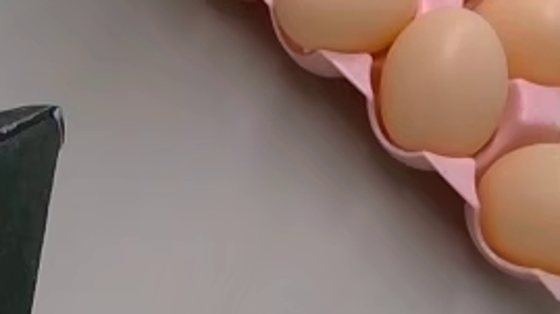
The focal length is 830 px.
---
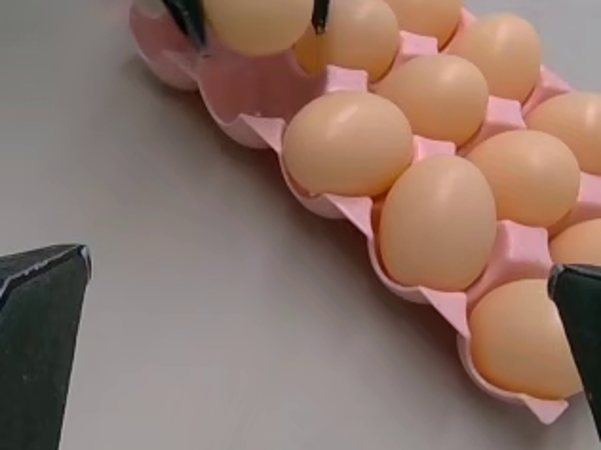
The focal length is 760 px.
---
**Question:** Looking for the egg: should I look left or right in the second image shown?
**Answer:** right

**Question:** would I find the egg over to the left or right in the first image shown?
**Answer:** right

